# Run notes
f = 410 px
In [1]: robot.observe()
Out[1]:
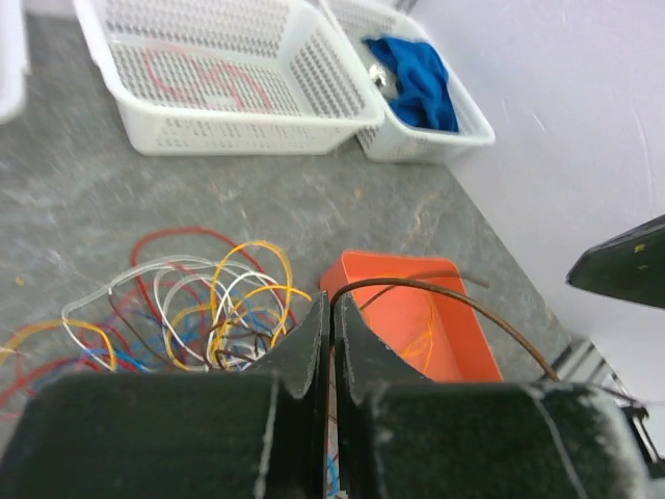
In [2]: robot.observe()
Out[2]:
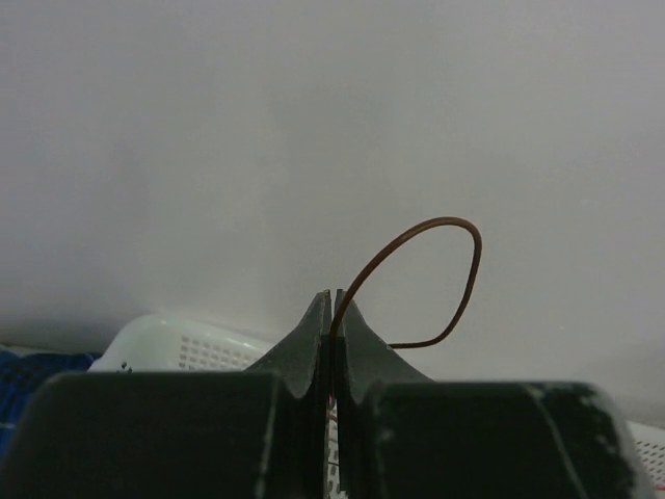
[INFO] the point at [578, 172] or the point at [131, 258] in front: The point at [578, 172]
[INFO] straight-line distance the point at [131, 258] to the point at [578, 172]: 32.9 cm
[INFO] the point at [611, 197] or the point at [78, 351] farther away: The point at [78, 351]
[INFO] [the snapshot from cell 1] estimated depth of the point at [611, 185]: 64.1 cm
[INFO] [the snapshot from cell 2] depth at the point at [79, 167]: 25.6 cm
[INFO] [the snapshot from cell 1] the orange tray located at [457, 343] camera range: 53.0 cm
